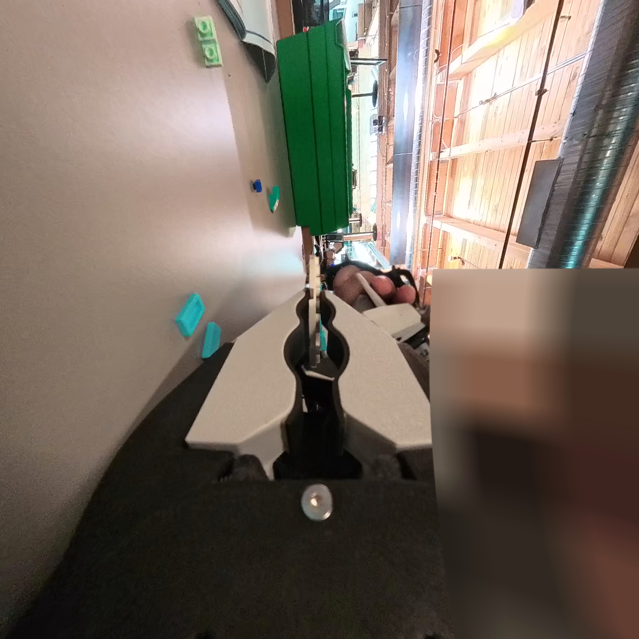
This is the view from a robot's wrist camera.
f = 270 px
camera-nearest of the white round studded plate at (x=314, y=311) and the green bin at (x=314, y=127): The white round studded plate.
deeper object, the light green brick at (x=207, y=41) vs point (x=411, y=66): Point (x=411, y=66).
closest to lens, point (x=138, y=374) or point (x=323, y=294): Point (x=138, y=374).
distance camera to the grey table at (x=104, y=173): 0.066 m.
